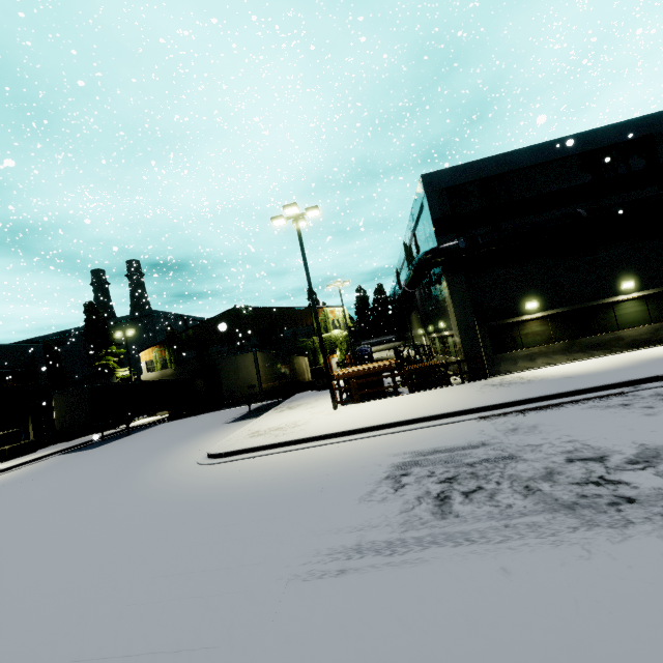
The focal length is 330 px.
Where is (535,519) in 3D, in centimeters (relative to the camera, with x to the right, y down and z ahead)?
(291, 269, 474)

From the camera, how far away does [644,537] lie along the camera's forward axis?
3.96m

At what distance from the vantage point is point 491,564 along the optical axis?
4.04 metres

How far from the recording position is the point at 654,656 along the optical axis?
2.66 metres

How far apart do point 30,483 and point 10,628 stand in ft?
44.9

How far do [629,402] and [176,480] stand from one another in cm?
1339

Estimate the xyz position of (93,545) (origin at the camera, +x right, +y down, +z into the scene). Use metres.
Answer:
(-4.99, 4.49, 6.95)

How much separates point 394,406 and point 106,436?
24.9 m

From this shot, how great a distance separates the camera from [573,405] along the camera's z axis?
31.9ft

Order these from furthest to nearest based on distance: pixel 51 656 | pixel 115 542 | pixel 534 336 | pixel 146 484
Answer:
pixel 534 336 > pixel 146 484 > pixel 115 542 > pixel 51 656

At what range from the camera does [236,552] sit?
217 inches

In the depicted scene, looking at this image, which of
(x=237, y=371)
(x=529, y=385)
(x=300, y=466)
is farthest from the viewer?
(x=237, y=371)

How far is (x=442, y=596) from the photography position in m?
3.71

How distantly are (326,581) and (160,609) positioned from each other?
2305 mm

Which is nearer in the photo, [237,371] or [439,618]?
[439,618]

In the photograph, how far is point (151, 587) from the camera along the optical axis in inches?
197

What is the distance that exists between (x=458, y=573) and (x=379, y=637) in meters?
1.25

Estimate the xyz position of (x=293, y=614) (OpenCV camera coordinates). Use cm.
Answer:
(-44, 332, 389)

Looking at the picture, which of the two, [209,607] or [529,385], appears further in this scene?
[529,385]

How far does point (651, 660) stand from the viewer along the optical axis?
8.66 ft

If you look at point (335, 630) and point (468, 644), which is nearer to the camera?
point (468, 644)

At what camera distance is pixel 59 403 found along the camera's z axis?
22359mm

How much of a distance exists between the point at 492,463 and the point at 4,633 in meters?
8.39
